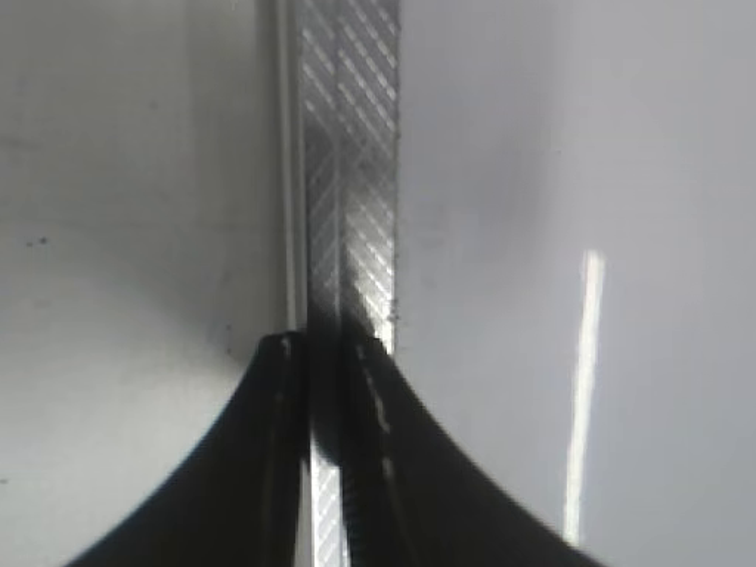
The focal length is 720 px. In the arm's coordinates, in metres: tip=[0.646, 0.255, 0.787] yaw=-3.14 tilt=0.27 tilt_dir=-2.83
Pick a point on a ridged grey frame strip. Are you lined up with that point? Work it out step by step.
Ridged grey frame strip: pixel (347, 92)
Where the gripper would land: (301, 393)
Offset right in the image ≈ 0.003 m
Offset up in the image ≈ 0.054 m
Image right, in the arm's axes = (cos(yaw), sin(yaw)) = (cos(-3.14), sin(-3.14)) = (-1.000, -0.002)
Image up, in the arm's axes = (-sin(yaw), cos(yaw)) = (0.002, -1.000)
Move = offset right × image right + offset up × image up = 0.003 × (-1.000, -0.002) + 0.054 × (0.002, -1.000) = (-0.003, -0.054) m
Goal = tip + move = (0.646, 0.255) + (-0.003, -0.054) = (0.643, 0.201) m
Length of the move = √((-0.003)² + (-0.054)²) = 0.054 m
Lined up (within 0.02 m)? 0.054 ≥ 0.02, so no
